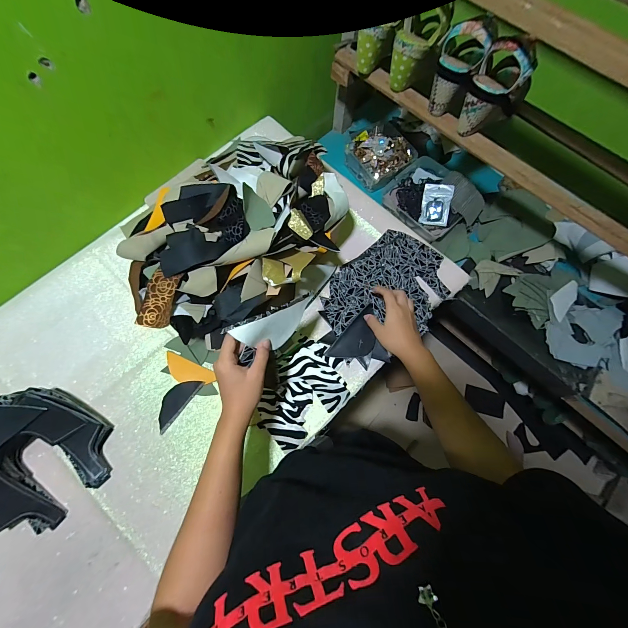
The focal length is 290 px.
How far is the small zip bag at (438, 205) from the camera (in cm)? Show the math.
Edges: (440, 183), (433, 226)
Physical span ≈ 11.0 cm
Span in pixels = √((440 − 433)² + (226 − 183)²) = 44 px
Depth = focal length × physical span / span in pixels = 290 × 11.0 / 44 = 72.5 cm
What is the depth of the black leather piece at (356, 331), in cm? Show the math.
Edges: (372, 305), (326, 356)
Physical span ≈ 13.3 cm
Span in pixels = √((372 − 326)² + (356 − 305)²) = 69 px
Depth = focal length × physical span / span in pixels = 290 × 13.3 / 69 = 55.9 cm
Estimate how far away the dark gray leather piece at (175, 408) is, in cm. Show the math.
Edges: (203, 382), (160, 434)
Physical span ≈ 12.2 cm
Span in pixels = √((203 − 160)² + (434 − 382)²) = 67 px
Depth = focal length × physical span / span in pixels = 290 × 12.2 / 67 = 52.8 cm
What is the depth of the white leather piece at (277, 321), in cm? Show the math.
Edges: (228, 334), (314, 298)
Physical span ≈ 13.6 cm
Span in pixels = √((314 − 228)² + (334 − 298)²) = 93 px
Depth = focal length × physical span / span in pixels = 290 × 13.6 / 93 = 42.4 cm
